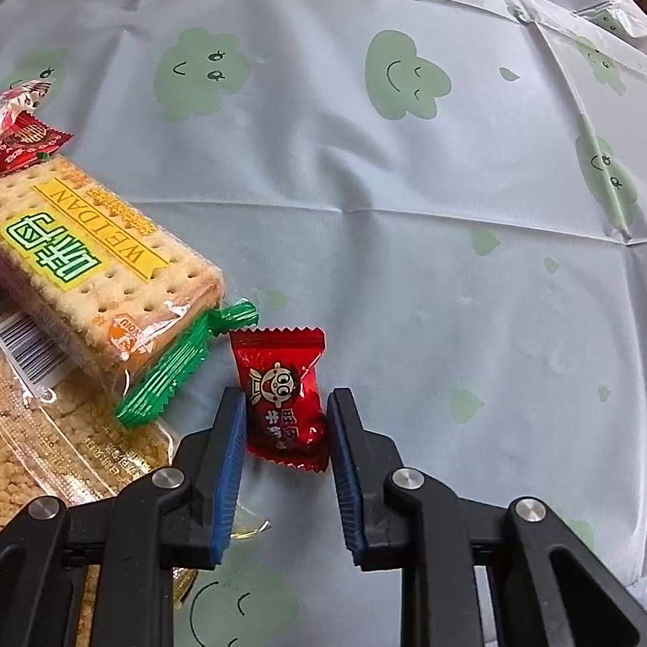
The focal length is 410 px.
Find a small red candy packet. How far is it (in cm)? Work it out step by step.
Position in the image: (274, 362)
Endpoints: (277, 329), (281, 463)
Size in pixels = sqrt((281 - 277)^2 + (463 - 329)^2) = 134 px
Actual size ≈ 3.9 cm
Distance from the camera = focal length * actual size / size in pixels = 410 * 3.9 / 134 = 11.9 cm
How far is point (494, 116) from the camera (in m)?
0.171
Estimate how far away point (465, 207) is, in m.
0.152
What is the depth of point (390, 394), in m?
0.126
